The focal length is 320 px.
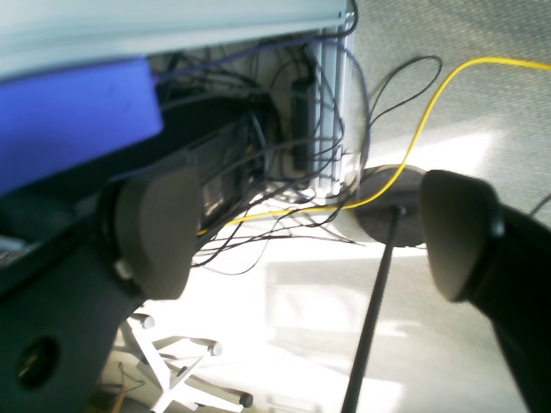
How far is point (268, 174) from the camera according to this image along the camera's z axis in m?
0.749

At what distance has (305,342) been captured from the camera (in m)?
1.105

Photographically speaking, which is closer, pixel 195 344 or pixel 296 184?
pixel 296 184

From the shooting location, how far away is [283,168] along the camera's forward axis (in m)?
0.751

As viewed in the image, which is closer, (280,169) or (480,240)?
(480,240)

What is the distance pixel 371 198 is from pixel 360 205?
35mm

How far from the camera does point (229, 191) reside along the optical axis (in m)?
0.667

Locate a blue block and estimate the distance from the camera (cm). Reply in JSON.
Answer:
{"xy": [43, 126], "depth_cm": 15.2}

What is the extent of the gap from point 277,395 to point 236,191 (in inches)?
43.81

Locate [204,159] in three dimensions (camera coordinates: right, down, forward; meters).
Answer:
(-0.122, -0.081, 0.560)

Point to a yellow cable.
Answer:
[434, 97]

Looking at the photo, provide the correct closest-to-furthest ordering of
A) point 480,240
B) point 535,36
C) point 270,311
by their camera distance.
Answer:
point 480,240
point 535,36
point 270,311

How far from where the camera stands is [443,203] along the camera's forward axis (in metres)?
0.081

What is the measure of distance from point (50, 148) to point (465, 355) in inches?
41.97

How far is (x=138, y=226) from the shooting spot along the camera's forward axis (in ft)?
0.234

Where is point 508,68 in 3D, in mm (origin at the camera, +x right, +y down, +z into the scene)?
(398, -237, 498)

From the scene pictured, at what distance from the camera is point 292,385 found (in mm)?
1291

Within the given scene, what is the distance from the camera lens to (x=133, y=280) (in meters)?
0.077

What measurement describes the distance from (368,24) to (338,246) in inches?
20.20
